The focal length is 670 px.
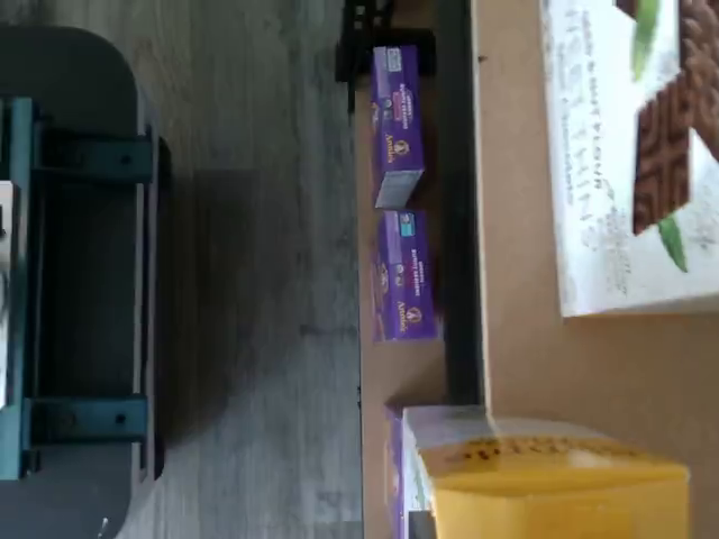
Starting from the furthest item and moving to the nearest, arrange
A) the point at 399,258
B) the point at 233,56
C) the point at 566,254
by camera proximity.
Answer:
the point at 233,56 > the point at 399,258 > the point at 566,254

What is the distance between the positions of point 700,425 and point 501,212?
113mm

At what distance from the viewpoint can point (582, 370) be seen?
266 millimetres

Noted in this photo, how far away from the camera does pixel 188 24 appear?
40.26 inches

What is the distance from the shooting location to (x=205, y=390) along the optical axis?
3.148 ft

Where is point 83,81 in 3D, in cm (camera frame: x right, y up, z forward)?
(-27.6, 19.3, 65.9)

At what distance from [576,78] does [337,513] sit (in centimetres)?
82.6

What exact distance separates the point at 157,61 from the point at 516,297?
2.937 ft

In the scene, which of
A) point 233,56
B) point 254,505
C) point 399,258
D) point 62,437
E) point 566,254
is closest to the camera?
point 566,254

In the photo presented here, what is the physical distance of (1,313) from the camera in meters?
0.556

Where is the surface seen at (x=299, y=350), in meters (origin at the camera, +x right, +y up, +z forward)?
(-0.101, -0.100, 0.977)

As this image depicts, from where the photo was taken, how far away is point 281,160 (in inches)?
39.73

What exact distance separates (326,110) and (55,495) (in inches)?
25.45

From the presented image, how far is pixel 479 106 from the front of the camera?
0.276 meters

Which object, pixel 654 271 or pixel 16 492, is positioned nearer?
pixel 654 271

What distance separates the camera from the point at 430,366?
3.010 ft

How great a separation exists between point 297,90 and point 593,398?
85.2 centimetres

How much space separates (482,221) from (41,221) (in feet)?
1.581

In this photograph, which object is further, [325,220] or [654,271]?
[325,220]

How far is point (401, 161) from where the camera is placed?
0.734m

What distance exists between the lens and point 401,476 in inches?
27.77

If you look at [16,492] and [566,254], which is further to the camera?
[16,492]

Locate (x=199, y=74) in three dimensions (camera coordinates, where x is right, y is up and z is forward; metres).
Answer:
(-0.253, 0.308, 1.014)
